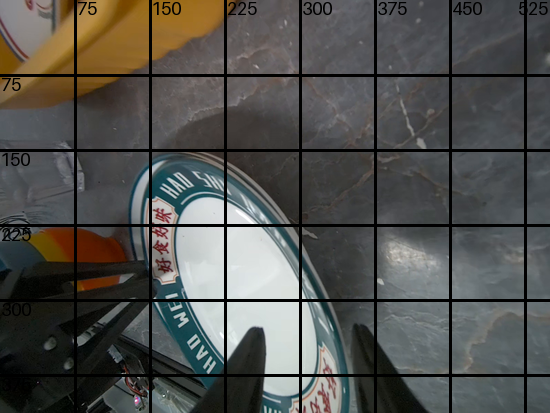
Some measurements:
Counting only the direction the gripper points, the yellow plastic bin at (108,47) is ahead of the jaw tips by 8 centimeters.
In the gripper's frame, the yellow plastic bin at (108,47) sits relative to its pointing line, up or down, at 10 centimeters up.
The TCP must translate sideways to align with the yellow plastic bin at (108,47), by 10 centimeters to the left.
